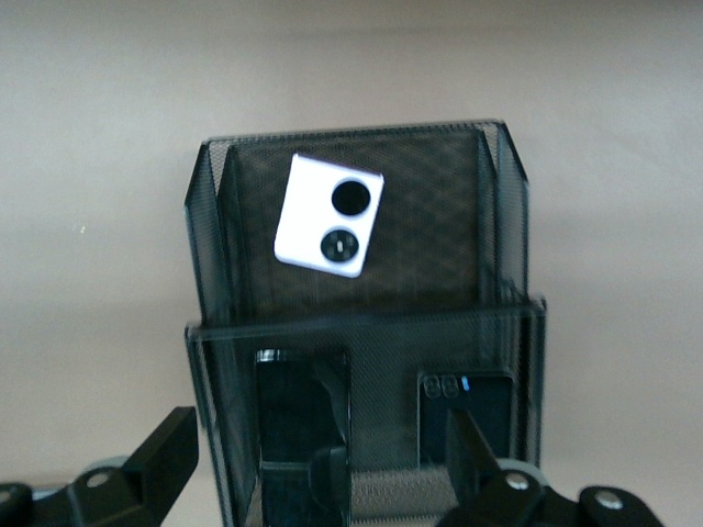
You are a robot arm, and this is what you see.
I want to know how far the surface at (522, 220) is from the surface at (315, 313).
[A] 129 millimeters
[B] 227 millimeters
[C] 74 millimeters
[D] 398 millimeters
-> [B] 227 millimeters
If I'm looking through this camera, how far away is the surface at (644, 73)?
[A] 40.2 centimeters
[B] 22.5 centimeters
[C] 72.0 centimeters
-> [A] 40.2 centimeters
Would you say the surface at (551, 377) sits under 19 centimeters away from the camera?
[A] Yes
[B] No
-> [B] No
